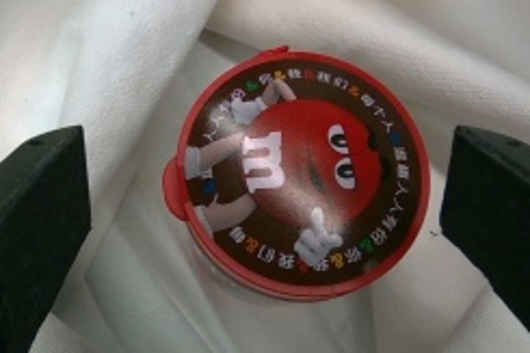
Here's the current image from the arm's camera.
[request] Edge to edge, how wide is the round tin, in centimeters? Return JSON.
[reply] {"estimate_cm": 6.3}
